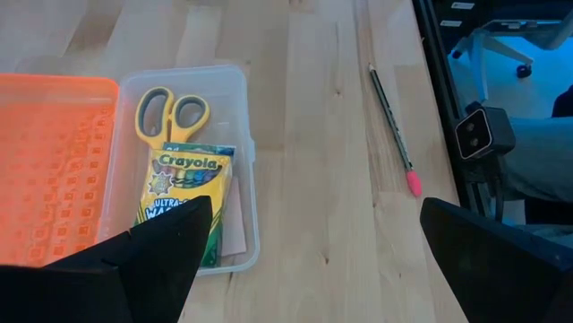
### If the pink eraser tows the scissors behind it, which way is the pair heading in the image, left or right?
right

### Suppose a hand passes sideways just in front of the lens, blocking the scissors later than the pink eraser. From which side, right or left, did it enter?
right

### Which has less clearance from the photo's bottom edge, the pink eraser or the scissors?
the pink eraser

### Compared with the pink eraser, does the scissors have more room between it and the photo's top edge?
no

